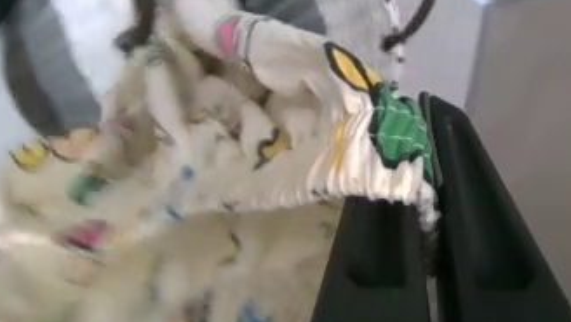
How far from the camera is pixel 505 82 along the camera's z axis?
1.27 meters

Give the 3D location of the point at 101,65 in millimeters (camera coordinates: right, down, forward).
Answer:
(-157, -84, 513)

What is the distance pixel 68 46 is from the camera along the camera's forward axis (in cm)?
55.7

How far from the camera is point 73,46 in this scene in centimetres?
54.8

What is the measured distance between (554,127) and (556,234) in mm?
238

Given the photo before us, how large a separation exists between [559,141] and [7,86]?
98.3 centimetres

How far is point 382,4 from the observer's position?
61.0 centimetres

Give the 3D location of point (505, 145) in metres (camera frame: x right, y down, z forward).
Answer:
(0.490, -0.034, 1.194)

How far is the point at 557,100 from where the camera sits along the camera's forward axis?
114.0cm

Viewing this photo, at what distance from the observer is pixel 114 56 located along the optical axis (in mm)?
486

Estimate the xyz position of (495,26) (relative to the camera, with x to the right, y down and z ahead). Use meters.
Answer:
(0.545, -0.348, 1.382)

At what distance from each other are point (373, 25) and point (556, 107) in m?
0.69

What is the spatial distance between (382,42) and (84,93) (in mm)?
313

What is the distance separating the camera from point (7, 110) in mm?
827

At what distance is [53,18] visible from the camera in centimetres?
56.5

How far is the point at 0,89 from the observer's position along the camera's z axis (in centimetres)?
82.4
